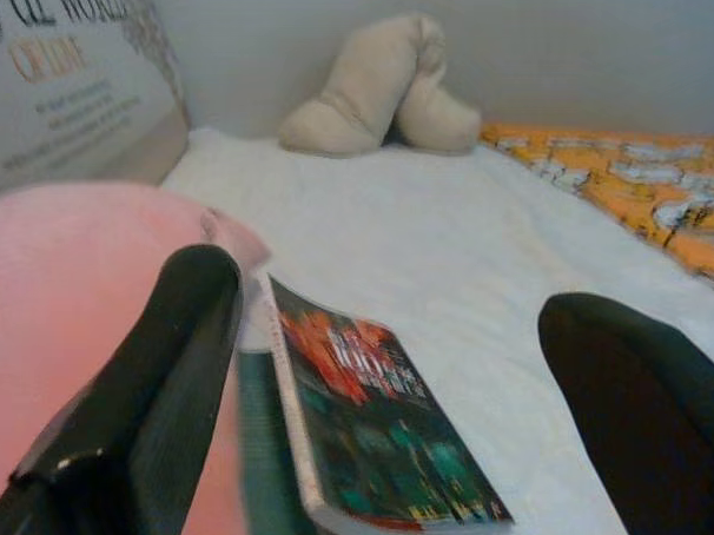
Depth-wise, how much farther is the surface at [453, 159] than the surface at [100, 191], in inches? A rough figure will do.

28 in

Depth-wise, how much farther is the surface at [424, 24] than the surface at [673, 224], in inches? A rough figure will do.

12 in

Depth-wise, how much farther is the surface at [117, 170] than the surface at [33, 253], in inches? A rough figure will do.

18 in

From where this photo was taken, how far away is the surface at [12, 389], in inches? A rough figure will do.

8 in

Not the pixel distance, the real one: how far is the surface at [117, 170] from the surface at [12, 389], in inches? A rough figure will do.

24 in

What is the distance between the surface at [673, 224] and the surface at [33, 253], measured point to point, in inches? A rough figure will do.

33 in

